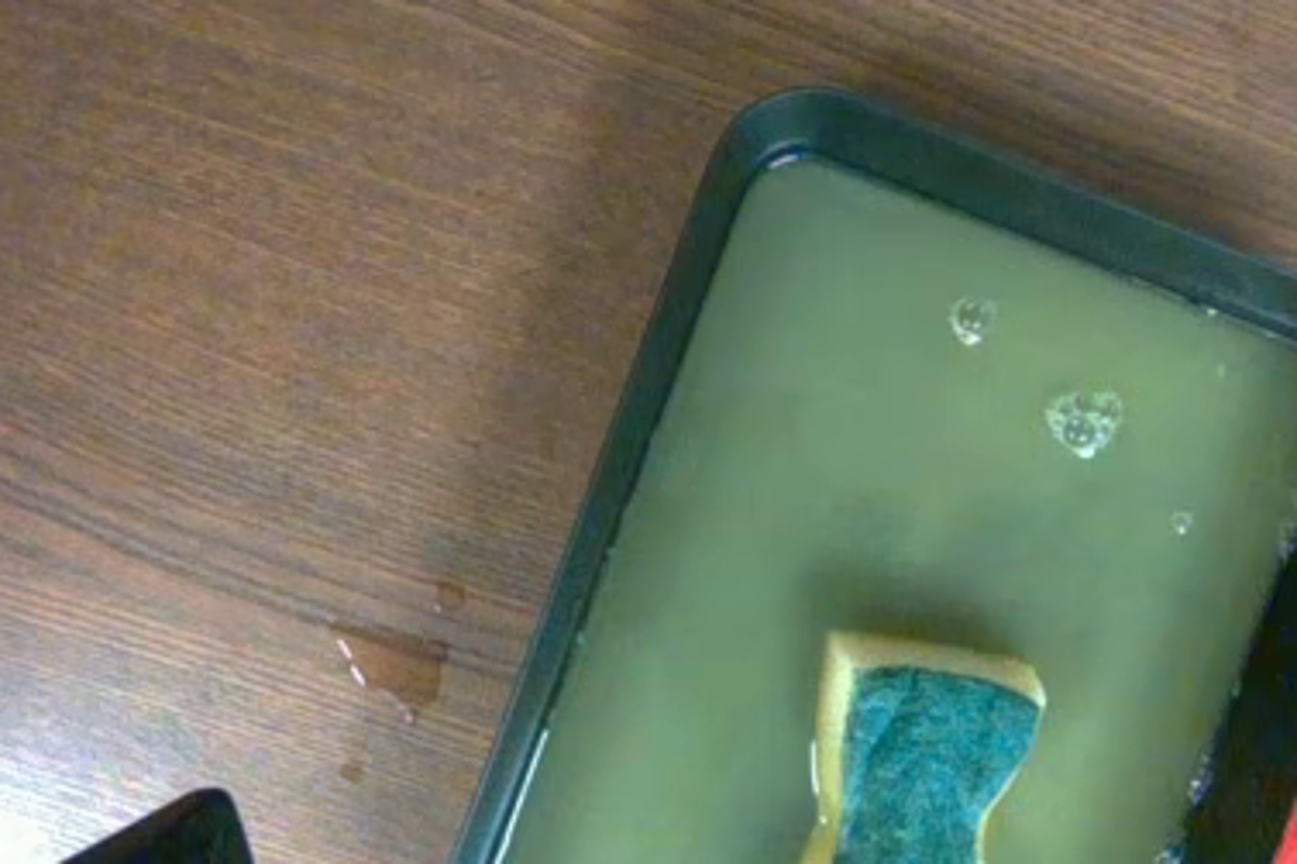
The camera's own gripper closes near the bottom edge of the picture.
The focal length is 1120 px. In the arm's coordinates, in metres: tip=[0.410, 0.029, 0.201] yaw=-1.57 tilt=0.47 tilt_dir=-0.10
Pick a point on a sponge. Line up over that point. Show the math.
Sponge: pixel (927, 707)
Spot straight below the gripper: (770, 581)
Error right in the image ≈ 0.039 m
Error up in the image ≈ -0.028 m
Image right, in the arm's axes = (cos(yaw), sin(yaw)) = (cos(-1.57), sin(-1.57)) = (0.001, -1.000)
Image up, in the arm's axes = (-sin(yaw), cos(yaw)) = (1.000, 0.001)
Move = error right · image right + error up · image up = 0.039 · (0.001, -1.000) + (-0.028) · (1.000, 0.001) = (-0.028, -0.039) m
Goal = tip + move = (0.410, 0.029) + (-0.028, -0.039) = (0.382, -0.010) m
Length of the move = √((-0.028)² + (-0.039)²) = 0.048 m
Lined up to begin with (within 0.02 m)? 0.048 ≥ 0.02, so no
